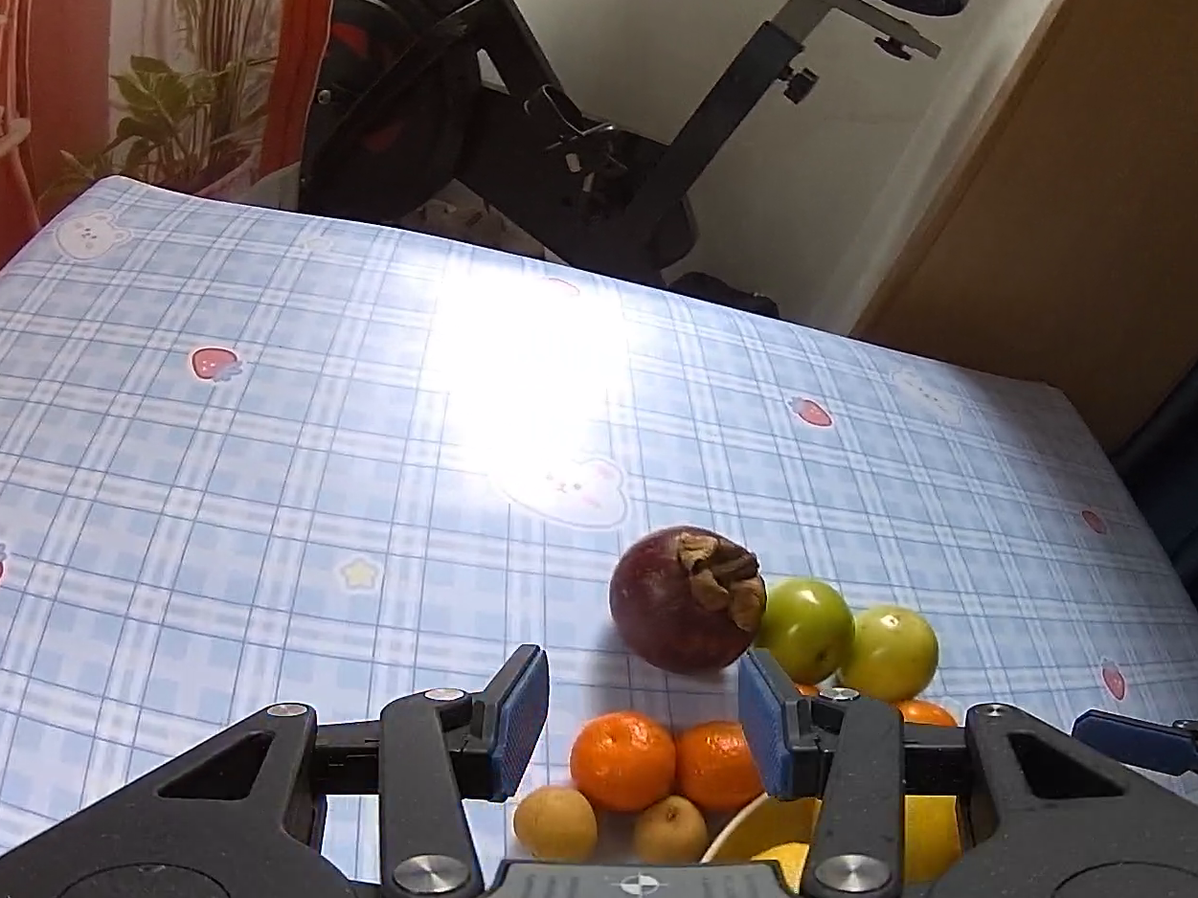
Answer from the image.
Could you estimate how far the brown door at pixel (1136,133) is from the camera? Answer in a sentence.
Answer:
The brown door at pixel (1136,133) lies at roughly 46.7 cm from the camera.
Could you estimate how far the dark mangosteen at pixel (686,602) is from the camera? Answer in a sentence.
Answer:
The dark mangosteen at pixel (686,602) lies at roughly 24.8 cm from the camera.
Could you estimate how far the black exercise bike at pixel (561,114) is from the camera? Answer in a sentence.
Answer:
The black exercise bike at pixel (561,114) lies at roughly 77.2 cm from the camera.
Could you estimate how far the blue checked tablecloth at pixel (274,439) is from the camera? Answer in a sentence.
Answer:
The blue checked tablecloth at pixel (274,439) lies at roughly 25.6 cm from the camera.
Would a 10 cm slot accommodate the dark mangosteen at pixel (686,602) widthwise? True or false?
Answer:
true
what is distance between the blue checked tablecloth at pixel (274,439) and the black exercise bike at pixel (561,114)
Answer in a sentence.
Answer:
Taking depth into account, the blue checked tablecloth at pixel (274,439) and the black exercise bike at pixel (561,114) are 67.1 cm apart.
